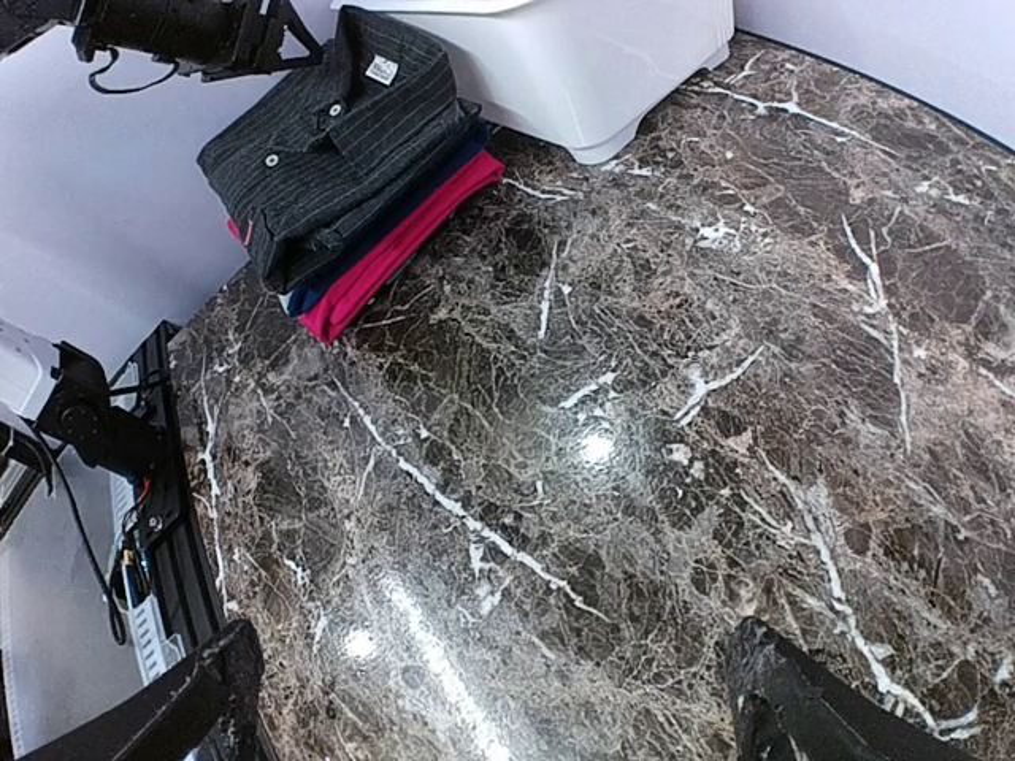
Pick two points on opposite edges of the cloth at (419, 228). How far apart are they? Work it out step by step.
Physical size ≈ 20.9 cm
Opposite edges: (313, 332), (492, 158)
Size in the image = √((492 − 313)² + (332 − 158)²) = 250 px
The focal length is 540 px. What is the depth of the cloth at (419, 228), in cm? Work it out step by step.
Distance from the camera = focal length × physical size / size in the image = 540 × 20.9 / 250 = 45.1 cm
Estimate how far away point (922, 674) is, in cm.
17.8
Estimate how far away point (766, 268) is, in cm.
31.6
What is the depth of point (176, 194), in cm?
53.8
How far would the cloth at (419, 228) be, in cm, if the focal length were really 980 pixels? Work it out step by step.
Distance from the camera = focal length × physical size / size in the image = 980 × 20.9 / 250 = 81.9 cm
